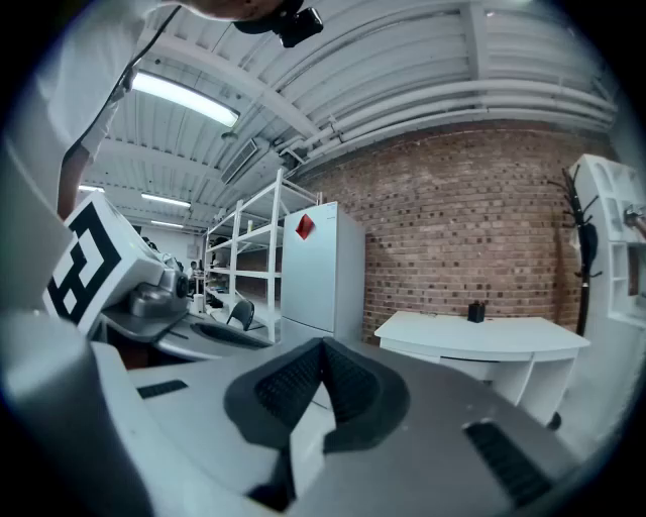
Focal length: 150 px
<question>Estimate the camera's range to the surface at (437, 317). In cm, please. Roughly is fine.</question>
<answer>Approximately 95cm.</answer>
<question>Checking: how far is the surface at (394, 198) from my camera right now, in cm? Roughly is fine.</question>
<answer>Somewhere near 131cm.</answer>
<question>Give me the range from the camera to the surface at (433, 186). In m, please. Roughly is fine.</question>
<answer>About 1.10m.</answer>
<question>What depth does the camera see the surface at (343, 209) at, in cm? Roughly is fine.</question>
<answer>Estimated at 164cm.</answer>
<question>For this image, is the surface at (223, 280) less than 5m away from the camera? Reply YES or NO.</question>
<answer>YES</answer>
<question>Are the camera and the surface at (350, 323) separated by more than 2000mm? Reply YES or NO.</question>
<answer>NO</answer>
